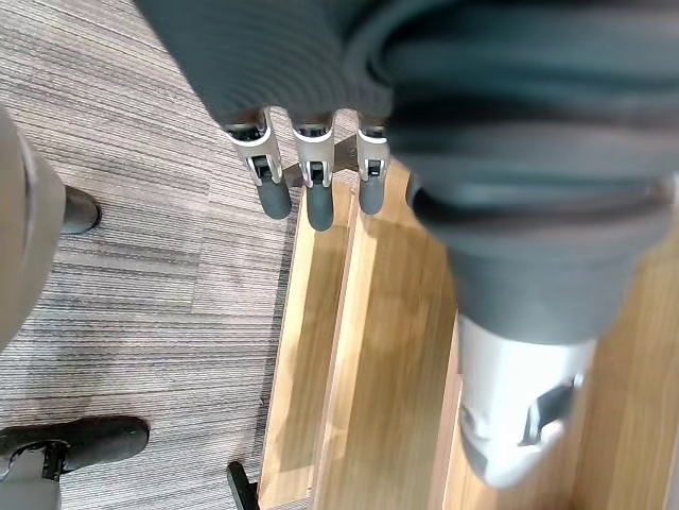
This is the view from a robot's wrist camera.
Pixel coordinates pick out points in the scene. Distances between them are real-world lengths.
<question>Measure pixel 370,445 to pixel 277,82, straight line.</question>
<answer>approximately 14.9in</answer>
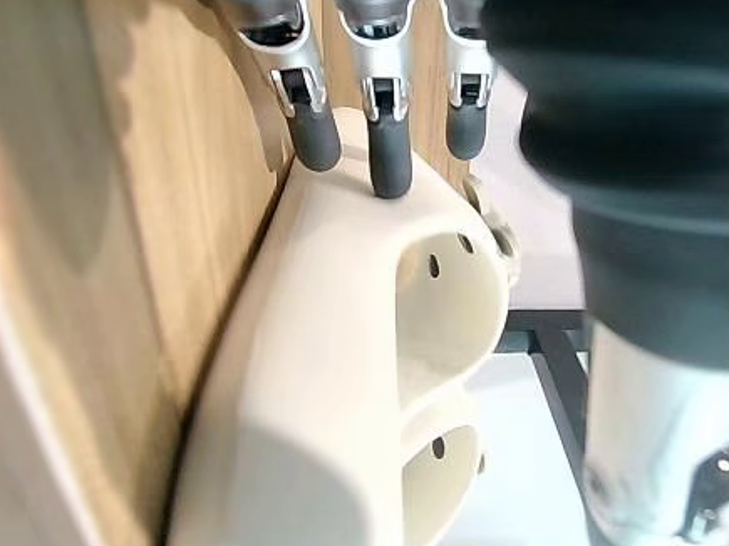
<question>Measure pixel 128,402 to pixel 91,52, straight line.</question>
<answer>approximately 1.7in</answer>
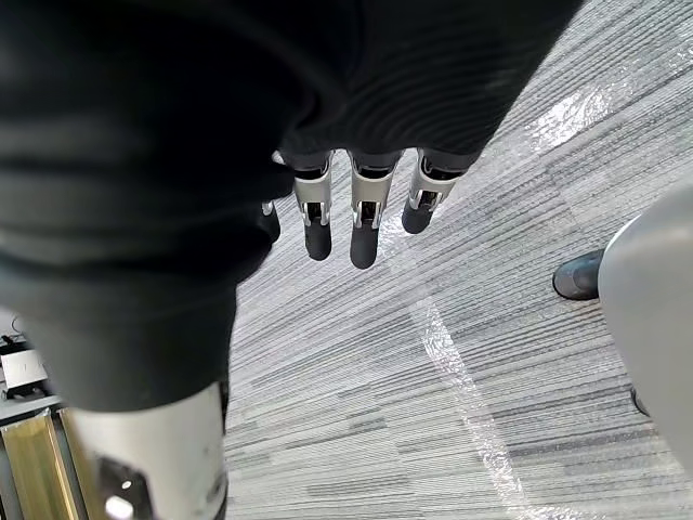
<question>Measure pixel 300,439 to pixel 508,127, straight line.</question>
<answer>approximately 31.9in</answer>
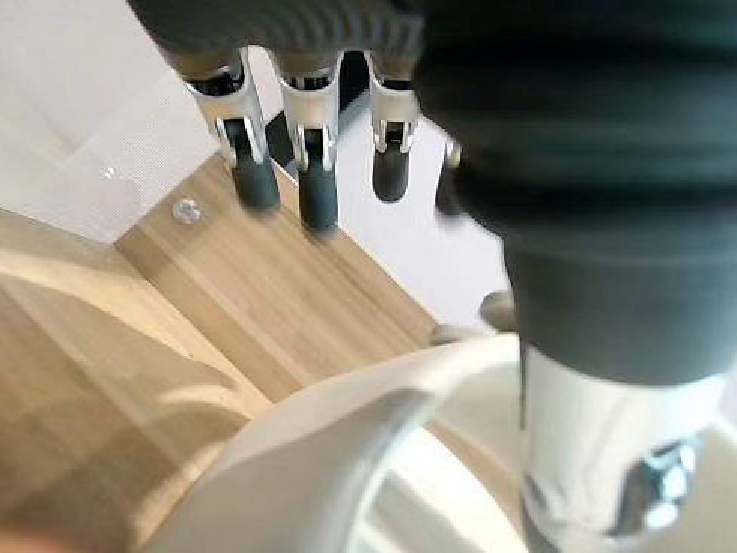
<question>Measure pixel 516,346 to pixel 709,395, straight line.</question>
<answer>approximately 1.5in</answer>
